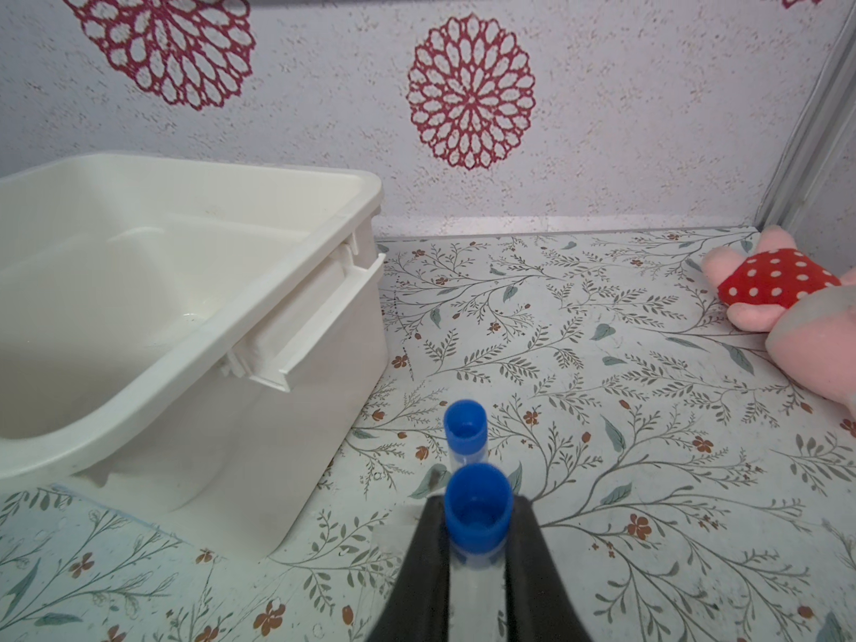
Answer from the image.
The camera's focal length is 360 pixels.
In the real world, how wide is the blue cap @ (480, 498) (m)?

0.015 m.

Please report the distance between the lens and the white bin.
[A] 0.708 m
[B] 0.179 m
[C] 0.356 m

C

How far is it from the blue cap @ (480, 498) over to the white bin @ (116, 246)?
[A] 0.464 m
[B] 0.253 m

A

